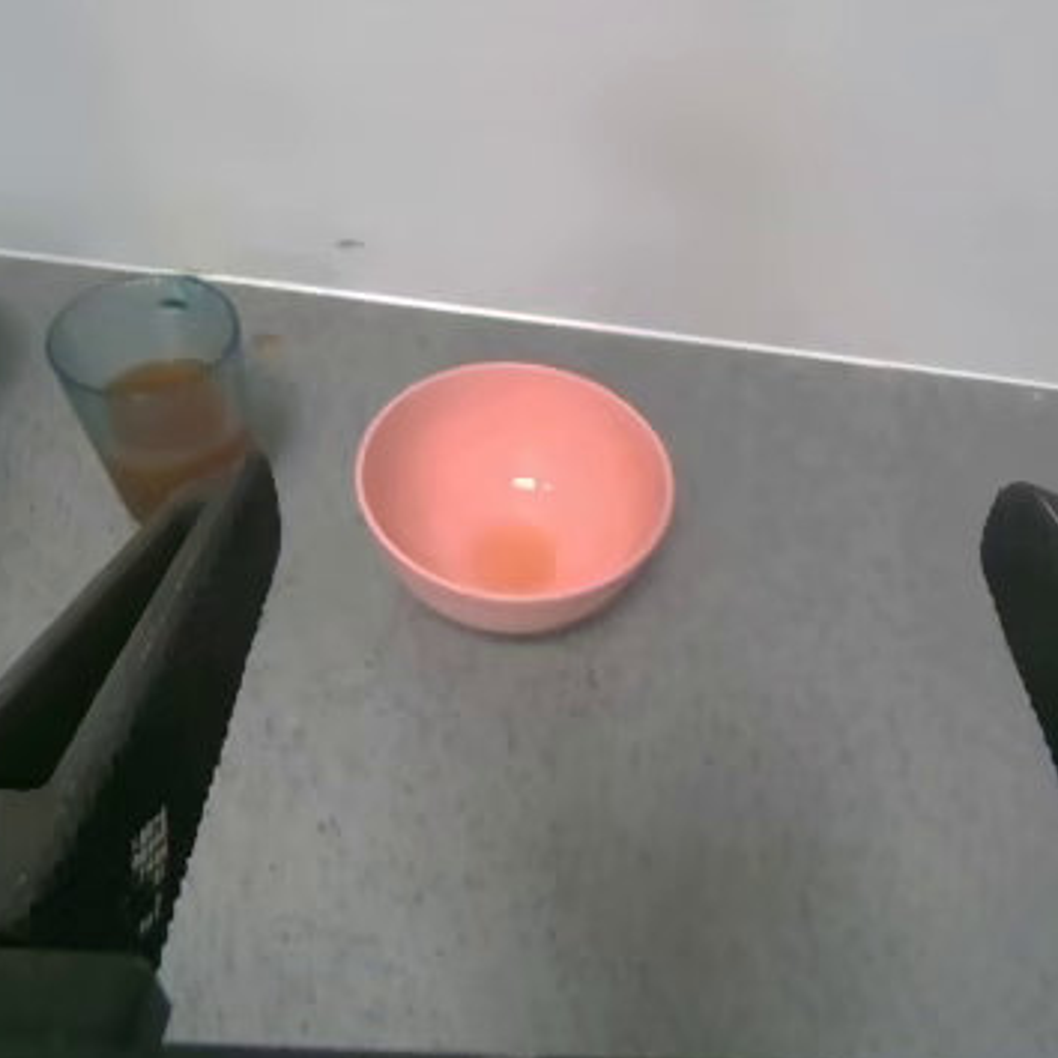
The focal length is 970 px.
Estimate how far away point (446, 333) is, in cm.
62.1
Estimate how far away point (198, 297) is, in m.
0.463
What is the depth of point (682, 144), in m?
0.542
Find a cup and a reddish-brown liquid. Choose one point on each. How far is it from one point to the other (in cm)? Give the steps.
Cup: at (147, 333), depth ≈ 46.8 cm
Reddish-brown liquid: at (180, 437), depth ≈ 44.5 cm
Offset across the image ≈ 5.9 cm
Depth offset = 46.8 - 44.5 = 2.3 cm
Straight-line distance = √(offset across the image² + depth offset²) = √(5.9² + 2.3²) = 6.3 cm
